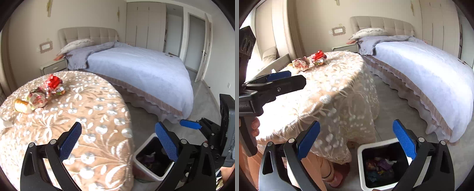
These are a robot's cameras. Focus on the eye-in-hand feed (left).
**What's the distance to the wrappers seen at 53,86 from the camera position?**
25.6 cm

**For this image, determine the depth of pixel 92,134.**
17.2 cm

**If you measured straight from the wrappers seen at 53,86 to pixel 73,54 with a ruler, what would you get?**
124.0 cm

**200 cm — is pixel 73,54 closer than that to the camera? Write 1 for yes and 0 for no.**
1

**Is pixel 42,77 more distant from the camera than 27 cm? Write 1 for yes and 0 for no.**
1

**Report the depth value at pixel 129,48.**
169.6 cm

